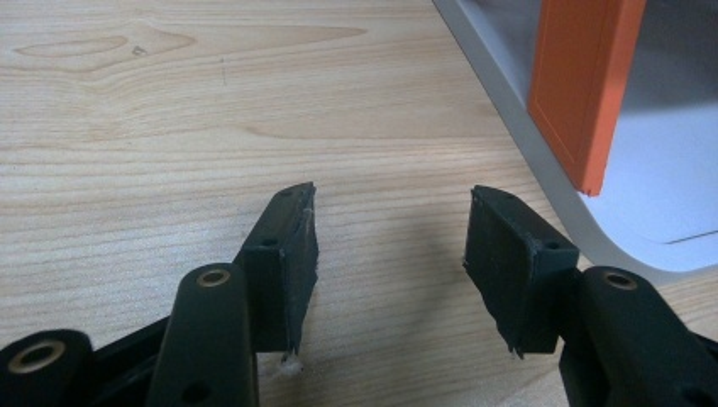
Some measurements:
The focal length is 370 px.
Which is closer to the camera if you compare the point at (63, 216) and the point at (566, 333)?
Answer:
the point at (566, 333)
Which is closer to the camera if you compare the point at (647, 68) and the point at (427, 121)?
Answer:
the point at (427, 121)
What's the 3D distance the point at (427, 121) to the point at (566, 333), in millimeters?
Answer:
94mm
the depth at the point at (563, 183), in millimeters?
Answer:
124mm
What's the camera depth reading for the point at (227, 156), in millimeters?
Answer:
123mm
